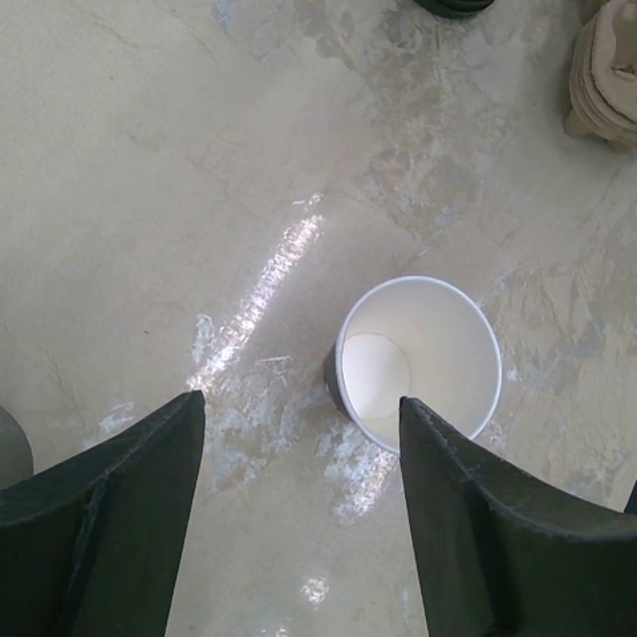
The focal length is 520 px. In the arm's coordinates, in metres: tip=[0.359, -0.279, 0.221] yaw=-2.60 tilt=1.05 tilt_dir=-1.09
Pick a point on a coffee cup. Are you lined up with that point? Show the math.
Coffee cup: at (420, 351)
Going straight down, the gripper lands at: (274, 420)
Offset right in the picture ~ 0.096 m
Offset up in the picture ~ 0.046 m
Picture right, in the arm's axes = (cos(yaw), sin(yaw)) = (cos(-2.60), sin(-2.60)) = (-0.857, -0.516)
Picture up, in the arm's axes = (-sin(yaw), cos(yaw)) = (0.516, -0.857)
Move = offset right * picture right + offset up * picture up = 0.096 * (-0.857, -0.516) + 0.046 * (0.516, -0.857) = (-0.059, -0.089) m
New position = tip + move = (0.359, -0.279) + (-0.059, -0.089) = (0.300, -0.368) m
Distance to move = sqrt((-0.059)**2 + (-0.089)**2) = 0.107 m
Lined up (within 0.02 m)? 0.107 >= 0.02, so no
